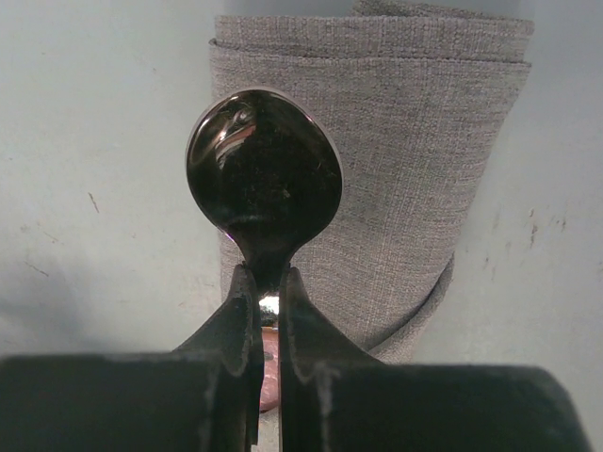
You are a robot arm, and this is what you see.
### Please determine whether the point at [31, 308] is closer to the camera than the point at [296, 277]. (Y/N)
N.

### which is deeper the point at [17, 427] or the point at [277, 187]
The point at [277, 187].

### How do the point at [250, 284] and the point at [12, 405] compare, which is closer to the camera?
The point at [12, 405].

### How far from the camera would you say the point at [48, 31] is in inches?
6.0 in.

